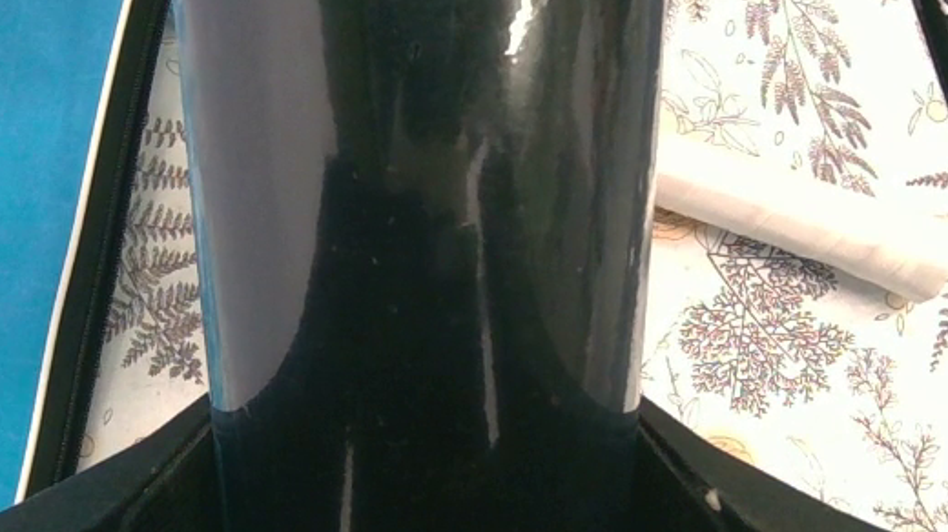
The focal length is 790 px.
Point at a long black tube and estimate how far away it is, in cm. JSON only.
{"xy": [422, 0], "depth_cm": 7.6}
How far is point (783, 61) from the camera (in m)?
0.298
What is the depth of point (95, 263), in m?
0.286
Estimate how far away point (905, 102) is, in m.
0.291
